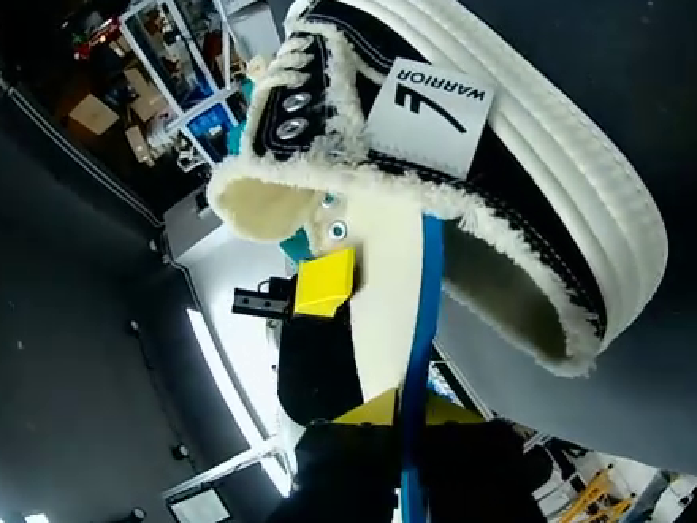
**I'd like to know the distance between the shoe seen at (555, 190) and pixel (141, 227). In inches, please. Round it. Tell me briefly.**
approx 165 inches

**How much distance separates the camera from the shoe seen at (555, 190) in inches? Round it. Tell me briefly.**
Depth: 3 inches.

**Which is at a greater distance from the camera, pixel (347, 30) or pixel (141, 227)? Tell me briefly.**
Pixel (141, 227), I'd say.

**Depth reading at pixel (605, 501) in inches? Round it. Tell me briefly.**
Close to 69 inches.

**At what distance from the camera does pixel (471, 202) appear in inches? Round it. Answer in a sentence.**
Its depth is about 3 inches.

